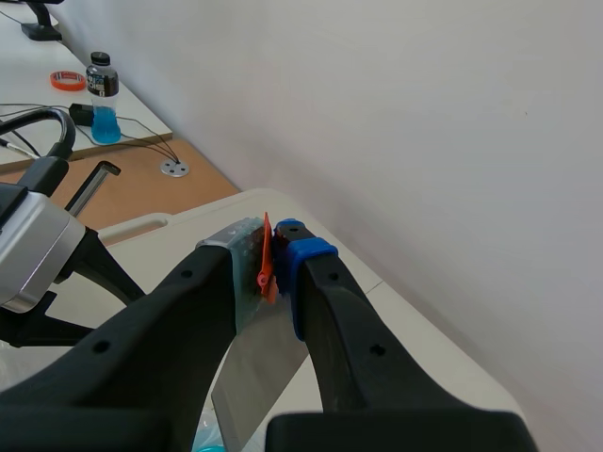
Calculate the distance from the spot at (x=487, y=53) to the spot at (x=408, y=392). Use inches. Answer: 22.4 in.
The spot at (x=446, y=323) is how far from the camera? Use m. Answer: 0.702 m.
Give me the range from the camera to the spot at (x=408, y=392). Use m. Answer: 0.057 m.
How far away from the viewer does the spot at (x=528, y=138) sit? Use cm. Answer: 50.7 cm.
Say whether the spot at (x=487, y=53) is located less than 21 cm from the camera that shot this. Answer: No.
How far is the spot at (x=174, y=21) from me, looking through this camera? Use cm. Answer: 92.7 cm.
